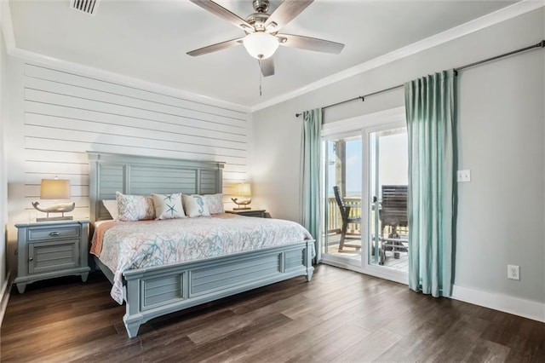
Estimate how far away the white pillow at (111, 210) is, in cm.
377.7
